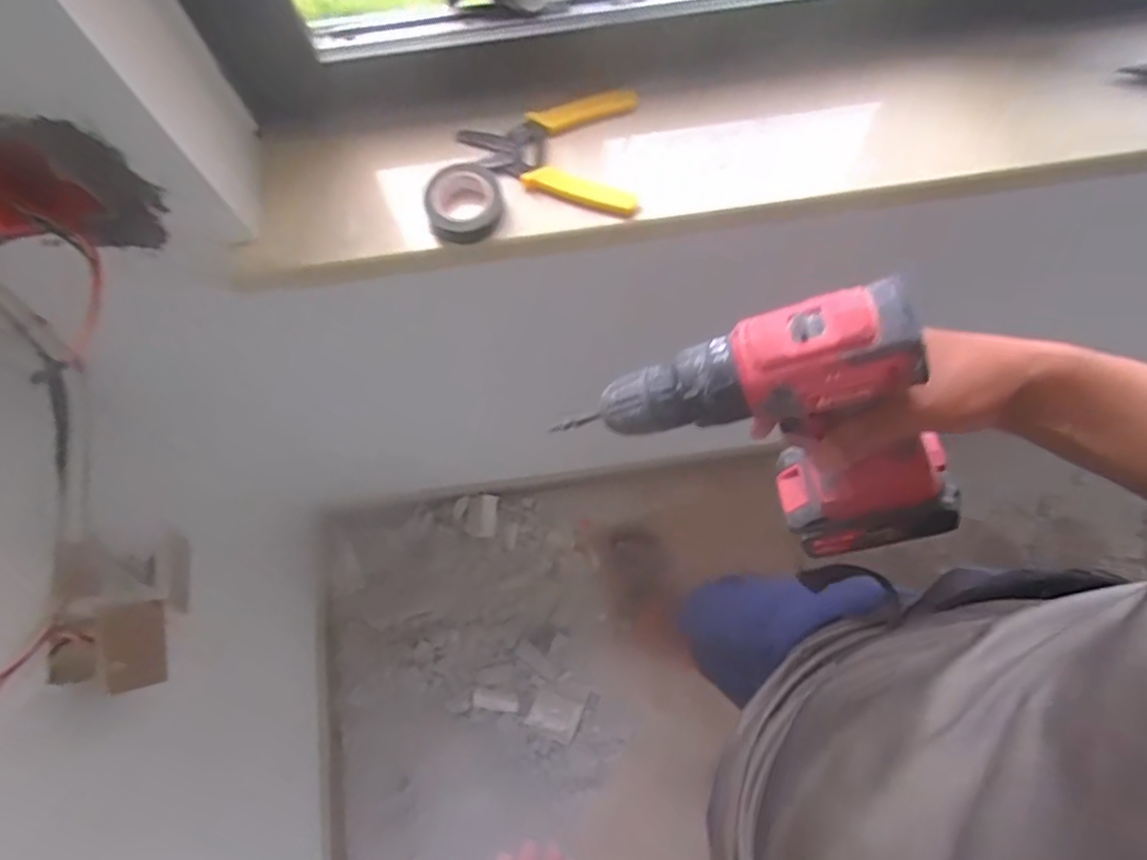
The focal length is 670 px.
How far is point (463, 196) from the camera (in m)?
0.502
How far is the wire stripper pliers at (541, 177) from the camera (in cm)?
54.3
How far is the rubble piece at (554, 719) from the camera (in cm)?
125.8
